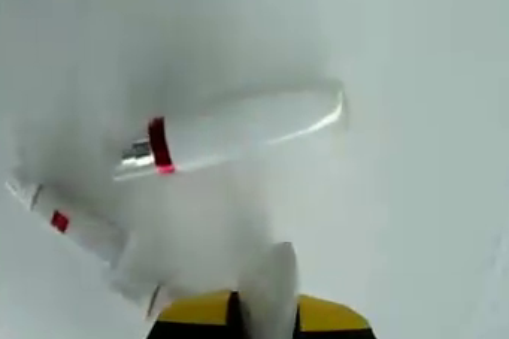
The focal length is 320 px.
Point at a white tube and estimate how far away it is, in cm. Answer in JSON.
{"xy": [238, 127], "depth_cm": 19.7}
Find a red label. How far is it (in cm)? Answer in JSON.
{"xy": [58, 220], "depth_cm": 20.1}
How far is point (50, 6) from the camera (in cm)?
21.6
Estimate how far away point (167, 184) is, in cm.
23.3
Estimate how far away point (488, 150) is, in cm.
24.6
